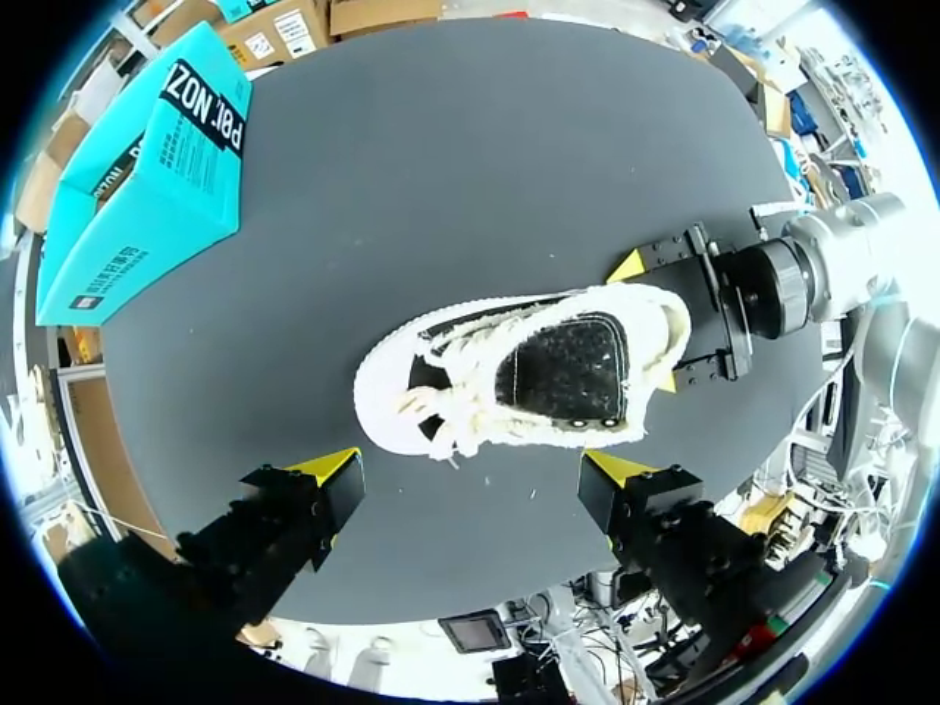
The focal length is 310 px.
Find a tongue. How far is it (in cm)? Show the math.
Position in the image: (566, 373)
Edges: (559, 326), (563, 419)
Apparent size = sqrt((563 - 559)**2 + (419 - 326)**2) = 93 px
Actual size ~ 4.7 cm
Depth = focal length * actual size / apparent size = 310 * 4.7 / 93 = 15.7 cm
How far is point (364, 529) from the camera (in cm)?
23.9
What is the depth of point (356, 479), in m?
0.100
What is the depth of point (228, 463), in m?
0.225
